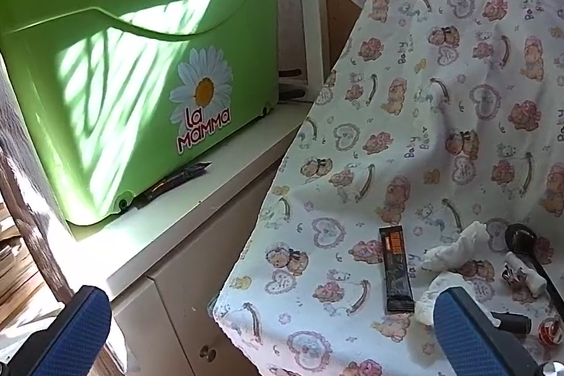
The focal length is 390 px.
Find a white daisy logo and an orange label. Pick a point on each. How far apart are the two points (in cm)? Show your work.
White daisy logo: pixel (203, 91), depth ≈ 44.6 cm
Orange label: pixel (394, 245), depth ≈ 32.9 cm
Gap across the image ≈ 25.1 cm
Depth gap = 44.6 - 32.9 = 11.7 cm
Total distance = √(gap across the image² + depth gap²) = √(25.1² + 11.7²) = 27.7 cm
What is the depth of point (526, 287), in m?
0.268
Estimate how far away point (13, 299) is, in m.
0.268
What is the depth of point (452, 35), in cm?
37.9
